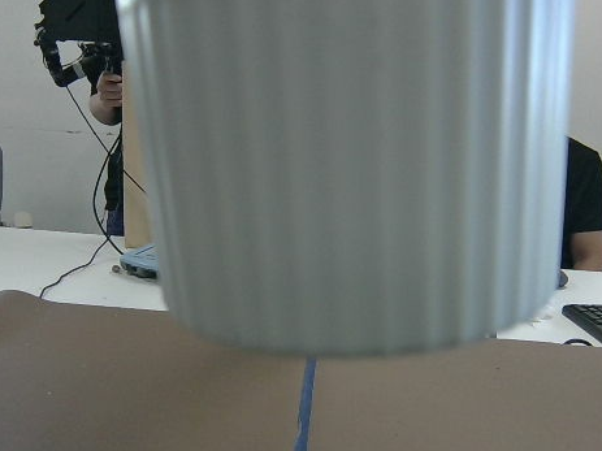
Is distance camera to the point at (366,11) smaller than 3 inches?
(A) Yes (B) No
(B) No
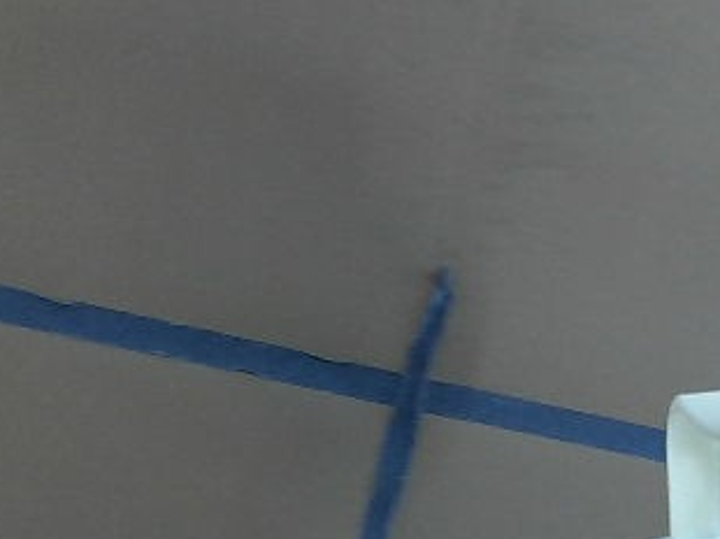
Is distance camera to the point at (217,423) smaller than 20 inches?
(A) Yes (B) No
(A) Yes
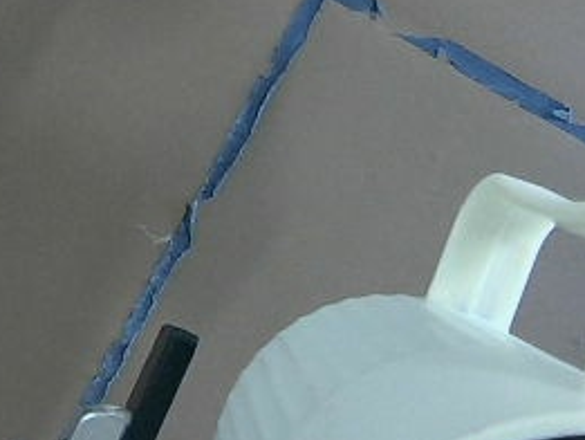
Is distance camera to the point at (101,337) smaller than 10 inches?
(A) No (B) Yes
(A) No
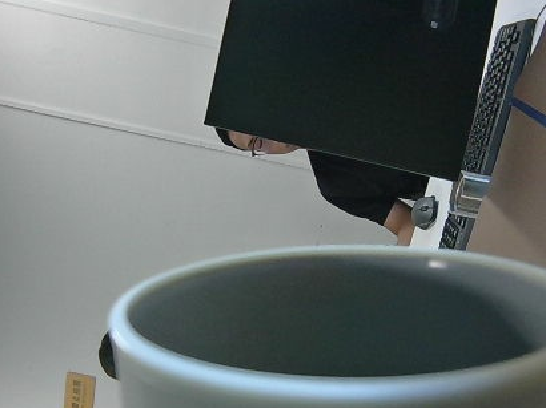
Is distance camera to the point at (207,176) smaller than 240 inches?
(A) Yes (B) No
(A) Yes
